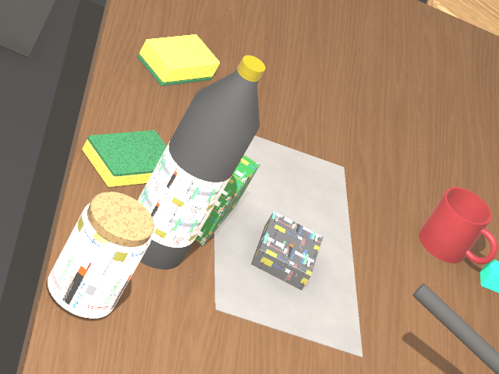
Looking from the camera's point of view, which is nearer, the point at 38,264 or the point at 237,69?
the point at 237,69

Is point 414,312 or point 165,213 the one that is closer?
point 165,213

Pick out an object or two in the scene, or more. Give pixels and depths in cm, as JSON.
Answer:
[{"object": "sponge", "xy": [125, 156], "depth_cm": 261.0}]

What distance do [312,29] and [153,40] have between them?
37.6cm

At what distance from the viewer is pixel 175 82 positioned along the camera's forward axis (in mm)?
2832

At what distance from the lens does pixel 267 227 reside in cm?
263.0

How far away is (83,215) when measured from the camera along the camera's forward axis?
2325mm

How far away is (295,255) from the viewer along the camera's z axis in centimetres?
260.5

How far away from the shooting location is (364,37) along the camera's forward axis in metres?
3.173

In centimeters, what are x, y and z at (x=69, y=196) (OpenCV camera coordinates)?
(-23.2, 1.3, 253.8)

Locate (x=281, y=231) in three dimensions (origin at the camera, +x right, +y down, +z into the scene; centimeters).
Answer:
(4.2, 6.0, 263.0)

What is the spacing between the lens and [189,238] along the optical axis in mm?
2491

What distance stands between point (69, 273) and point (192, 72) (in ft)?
1.894

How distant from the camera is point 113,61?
2.811 meters

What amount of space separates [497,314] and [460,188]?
0.188m

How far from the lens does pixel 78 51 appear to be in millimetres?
3906

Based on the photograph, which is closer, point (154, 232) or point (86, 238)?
point (86, 238)

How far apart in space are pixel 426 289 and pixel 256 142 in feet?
1.381
